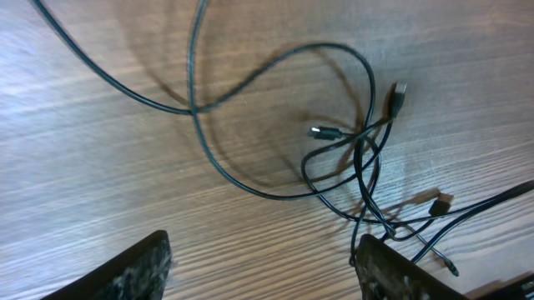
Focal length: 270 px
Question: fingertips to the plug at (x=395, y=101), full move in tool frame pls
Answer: 10.7 centimeters right, 1.0 centimeters up and 14.9 centimeters forward

